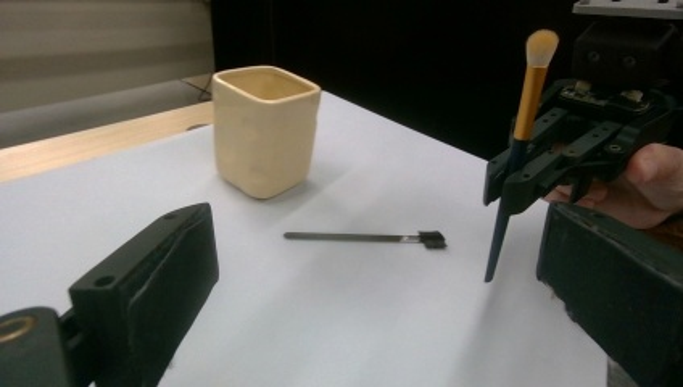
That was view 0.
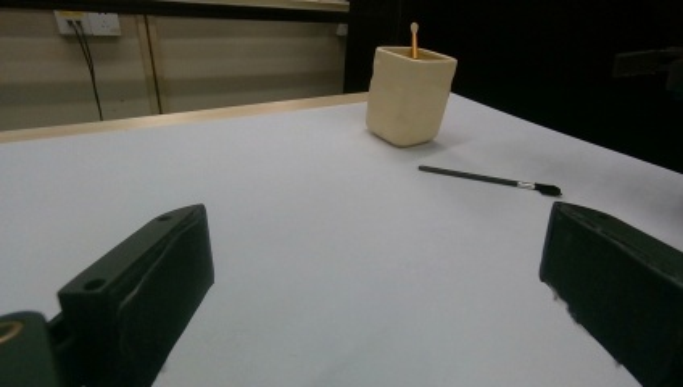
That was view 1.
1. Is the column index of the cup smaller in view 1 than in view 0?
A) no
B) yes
A
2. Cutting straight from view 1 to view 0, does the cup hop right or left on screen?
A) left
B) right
A
